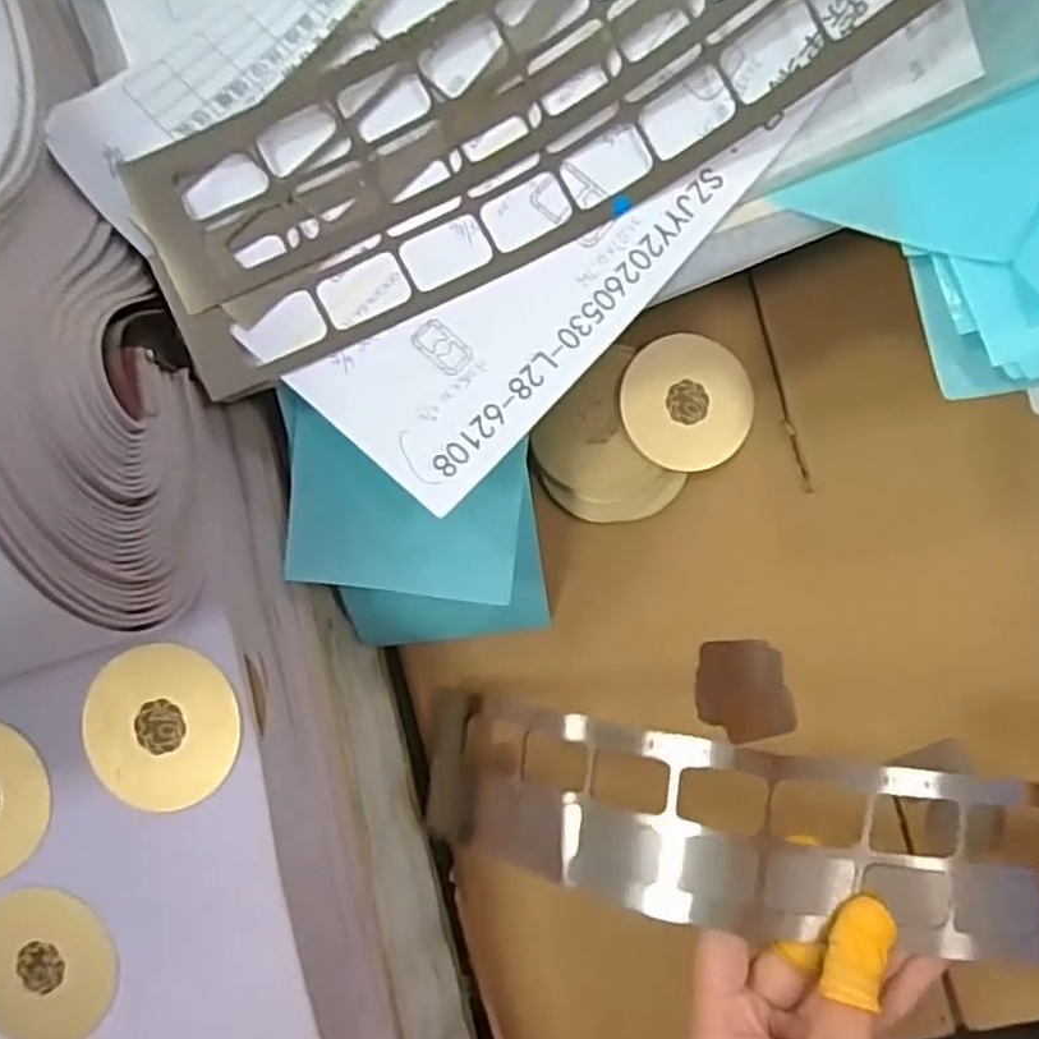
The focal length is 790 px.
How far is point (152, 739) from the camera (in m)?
0.283
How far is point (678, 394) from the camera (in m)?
0.355
